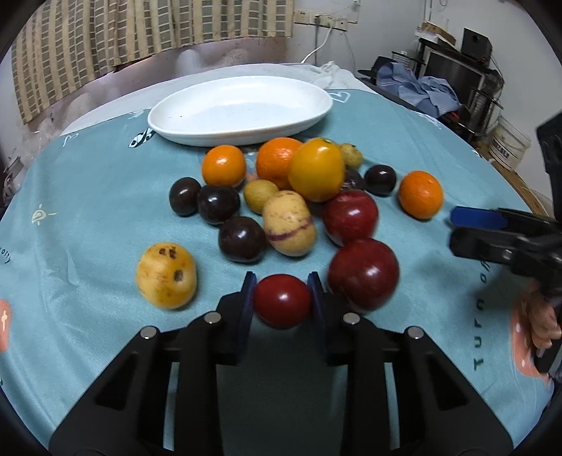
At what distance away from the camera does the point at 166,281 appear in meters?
0.10

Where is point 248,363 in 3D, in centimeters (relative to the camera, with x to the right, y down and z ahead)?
(-1.7, 7.4, 9.6)

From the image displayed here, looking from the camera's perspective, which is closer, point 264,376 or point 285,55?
point 264,376

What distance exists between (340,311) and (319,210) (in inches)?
3.58

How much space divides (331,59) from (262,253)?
1300 mm

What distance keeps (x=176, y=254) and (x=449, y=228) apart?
216 millimetres

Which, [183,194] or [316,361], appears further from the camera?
[183,194]

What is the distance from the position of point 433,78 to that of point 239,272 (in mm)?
1450

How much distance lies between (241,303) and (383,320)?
84 millimetres

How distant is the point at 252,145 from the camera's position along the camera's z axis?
0.21m

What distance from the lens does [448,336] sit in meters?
0.09

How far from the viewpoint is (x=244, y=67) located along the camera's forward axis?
480 millimetres

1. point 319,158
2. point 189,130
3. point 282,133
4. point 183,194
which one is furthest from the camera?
point 189,130

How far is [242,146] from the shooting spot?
0.693 ft

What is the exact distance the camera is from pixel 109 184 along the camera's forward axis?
0.591 ft

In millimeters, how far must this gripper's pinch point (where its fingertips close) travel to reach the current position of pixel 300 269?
14

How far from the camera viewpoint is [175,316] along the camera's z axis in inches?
4.31

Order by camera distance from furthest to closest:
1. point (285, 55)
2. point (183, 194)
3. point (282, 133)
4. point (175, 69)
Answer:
point (285, 55) > point (175, 69) > point (282, 133) > point (183, 194)

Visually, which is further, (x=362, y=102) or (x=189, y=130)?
(x=362, y=102)

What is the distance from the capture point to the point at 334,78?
0.42m

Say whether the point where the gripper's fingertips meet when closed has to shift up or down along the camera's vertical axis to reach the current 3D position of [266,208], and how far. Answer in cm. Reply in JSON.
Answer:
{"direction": "up", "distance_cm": 4.4}

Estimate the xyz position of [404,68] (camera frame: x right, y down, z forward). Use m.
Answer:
(0.687, -0.856, 0.818)

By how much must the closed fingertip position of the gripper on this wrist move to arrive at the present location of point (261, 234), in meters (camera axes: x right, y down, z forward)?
(-0.011, -0.028, -0.004)

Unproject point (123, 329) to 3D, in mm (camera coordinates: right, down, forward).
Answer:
(-100, 68, 97)

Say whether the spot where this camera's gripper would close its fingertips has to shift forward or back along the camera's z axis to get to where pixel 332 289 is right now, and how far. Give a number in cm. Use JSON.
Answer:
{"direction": "back", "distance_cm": 2.5}

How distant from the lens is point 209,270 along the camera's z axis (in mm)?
131
